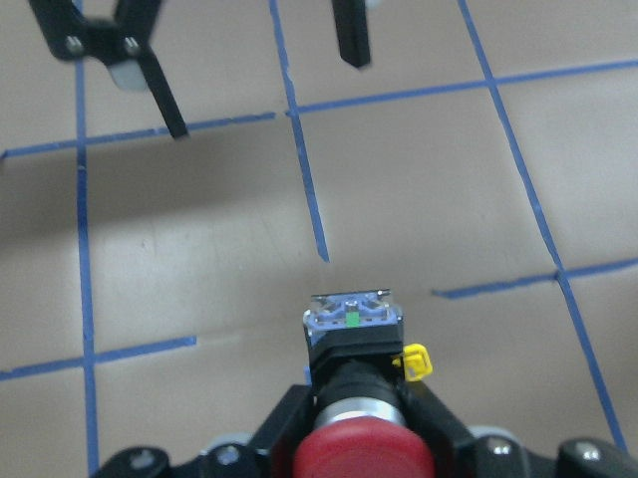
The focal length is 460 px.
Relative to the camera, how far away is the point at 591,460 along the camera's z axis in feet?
0.333

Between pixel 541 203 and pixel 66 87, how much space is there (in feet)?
1.818

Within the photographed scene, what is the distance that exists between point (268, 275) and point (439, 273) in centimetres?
17.4

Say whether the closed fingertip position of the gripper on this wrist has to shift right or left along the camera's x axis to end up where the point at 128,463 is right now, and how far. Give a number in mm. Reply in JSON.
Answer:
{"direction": "left", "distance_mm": 55}

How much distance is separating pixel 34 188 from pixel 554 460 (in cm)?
54.0

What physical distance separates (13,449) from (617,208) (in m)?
0.646

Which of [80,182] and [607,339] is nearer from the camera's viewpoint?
[607,339]

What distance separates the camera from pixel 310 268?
0.473m

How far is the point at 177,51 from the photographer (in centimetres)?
55.8

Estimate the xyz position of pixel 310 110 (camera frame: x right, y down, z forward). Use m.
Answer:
(-0.012, -0.149, 0.536)

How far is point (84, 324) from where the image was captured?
0.448m

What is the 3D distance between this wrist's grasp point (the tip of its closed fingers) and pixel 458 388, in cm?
31.5

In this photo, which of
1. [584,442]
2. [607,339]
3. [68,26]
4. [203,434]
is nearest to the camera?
[584,442]

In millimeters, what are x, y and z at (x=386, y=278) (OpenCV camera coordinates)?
(66, 40, 472)

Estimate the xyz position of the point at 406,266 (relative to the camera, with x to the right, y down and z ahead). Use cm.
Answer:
(8.8, 2.8, 47.7)

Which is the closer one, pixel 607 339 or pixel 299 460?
pixel 299 460

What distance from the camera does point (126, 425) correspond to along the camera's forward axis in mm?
421

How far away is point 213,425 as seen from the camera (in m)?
0.423

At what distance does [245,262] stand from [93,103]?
0.264 metres

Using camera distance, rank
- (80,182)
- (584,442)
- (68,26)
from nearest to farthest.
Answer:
(584,442), (68,26), (80,182)

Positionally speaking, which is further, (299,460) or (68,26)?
(68,26)

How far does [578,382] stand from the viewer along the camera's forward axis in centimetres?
44.5

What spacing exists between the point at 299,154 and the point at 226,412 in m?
0.277

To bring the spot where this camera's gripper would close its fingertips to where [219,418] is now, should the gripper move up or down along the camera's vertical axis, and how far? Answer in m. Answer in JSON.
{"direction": "down", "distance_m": 0.107}

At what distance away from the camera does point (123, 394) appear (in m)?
0.429

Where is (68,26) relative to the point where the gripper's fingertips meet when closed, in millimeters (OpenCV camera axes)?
(-121, -150, 39)

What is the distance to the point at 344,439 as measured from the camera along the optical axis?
4.75 inches
